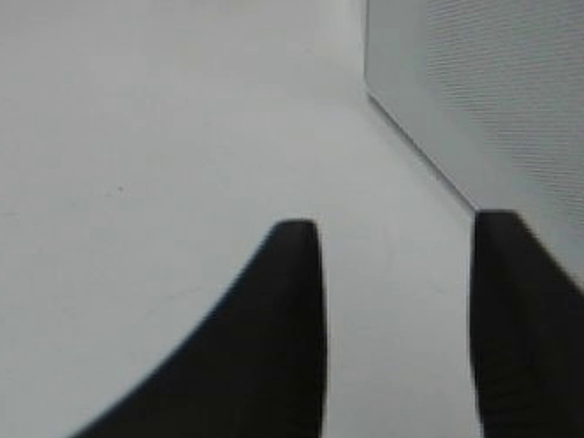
[request] Which of point (547, 426) and point (261, 238) is the camera farther from?
[reply] point (261, 238)
[request] Need to know the nearer one: point (298, 166) or point (92, 405).
[reply] point (92, 405)
[request] Is the distance from the camera to point (495, 294) smaller than the distance from the camera to point (452, 73)? True or false?
[reply] true
